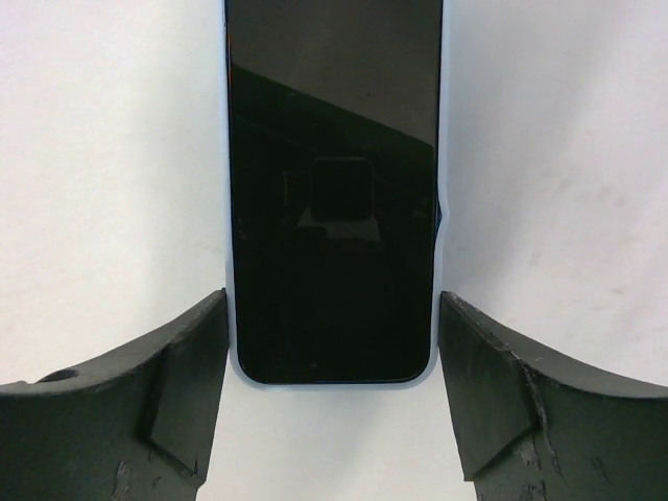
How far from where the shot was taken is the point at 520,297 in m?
0.16

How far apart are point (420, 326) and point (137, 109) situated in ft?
0.42

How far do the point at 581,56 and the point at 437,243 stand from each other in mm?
81

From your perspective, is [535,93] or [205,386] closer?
[205,386]

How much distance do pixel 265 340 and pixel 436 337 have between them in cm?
6.0

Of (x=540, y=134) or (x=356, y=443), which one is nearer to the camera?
(x=540, y=134)

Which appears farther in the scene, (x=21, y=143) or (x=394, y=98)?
(x=21, y=143)

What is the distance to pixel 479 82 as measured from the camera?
5.60 inches

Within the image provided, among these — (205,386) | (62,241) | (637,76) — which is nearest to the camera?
(205,386)

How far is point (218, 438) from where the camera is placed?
0.571ft

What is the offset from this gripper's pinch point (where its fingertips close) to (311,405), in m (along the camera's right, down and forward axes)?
(-0.010, 0.046, 0.020)

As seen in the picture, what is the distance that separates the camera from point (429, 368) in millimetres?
145

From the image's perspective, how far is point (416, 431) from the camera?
17.0cm

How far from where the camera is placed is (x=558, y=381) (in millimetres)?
69

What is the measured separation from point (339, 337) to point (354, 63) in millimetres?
91

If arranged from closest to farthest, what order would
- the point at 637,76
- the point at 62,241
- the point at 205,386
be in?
the point at 205,386, the point at 637,76, the point at 62,241

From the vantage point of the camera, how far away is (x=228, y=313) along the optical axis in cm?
13.8

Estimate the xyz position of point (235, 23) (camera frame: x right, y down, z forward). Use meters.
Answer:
(-0.033, -0.073, 0.128)

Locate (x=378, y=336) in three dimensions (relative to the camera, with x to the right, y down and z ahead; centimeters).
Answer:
(1.4, 2.9, 14.3)

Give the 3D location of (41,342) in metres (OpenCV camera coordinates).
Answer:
(-0.124, 0.037, 0.169)

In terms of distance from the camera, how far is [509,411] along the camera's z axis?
0.276 feet

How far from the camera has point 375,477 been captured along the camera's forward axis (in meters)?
0.17

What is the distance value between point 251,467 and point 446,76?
0.17 m

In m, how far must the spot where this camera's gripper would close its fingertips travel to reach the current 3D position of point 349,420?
0.06

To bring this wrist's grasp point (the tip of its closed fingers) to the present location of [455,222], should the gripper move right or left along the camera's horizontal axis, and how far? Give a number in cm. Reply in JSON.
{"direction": "right", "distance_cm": 4.5}

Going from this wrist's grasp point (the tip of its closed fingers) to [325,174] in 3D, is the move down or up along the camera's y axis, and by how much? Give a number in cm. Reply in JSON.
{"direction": "up", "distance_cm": 4.3}

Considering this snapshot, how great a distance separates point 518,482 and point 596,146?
0.391 ft
